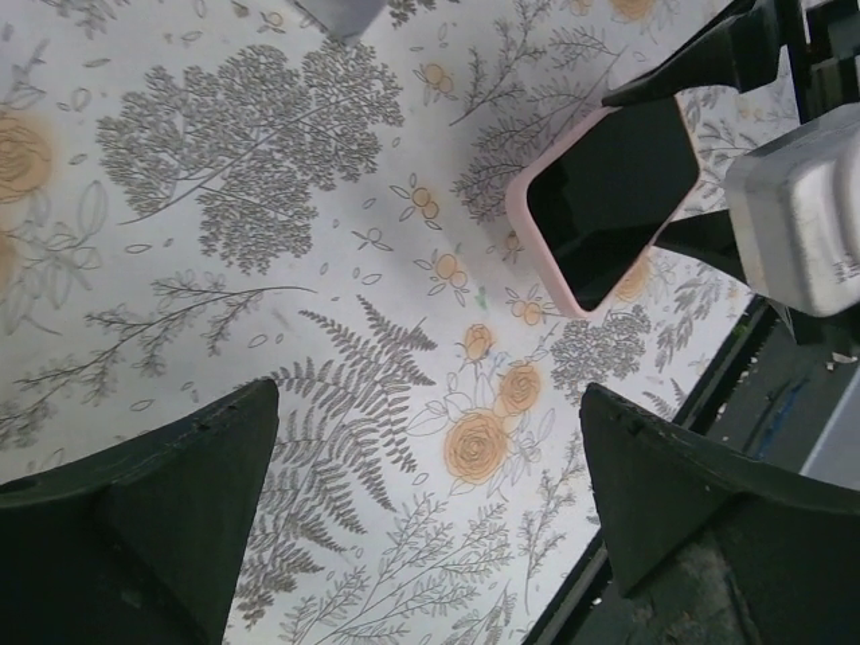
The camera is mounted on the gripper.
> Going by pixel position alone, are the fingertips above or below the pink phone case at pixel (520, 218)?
below
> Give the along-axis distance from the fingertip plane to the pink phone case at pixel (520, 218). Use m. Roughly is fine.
0.10 meters
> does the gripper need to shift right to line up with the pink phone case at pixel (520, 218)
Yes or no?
yes
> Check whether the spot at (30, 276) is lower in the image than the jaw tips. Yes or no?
no
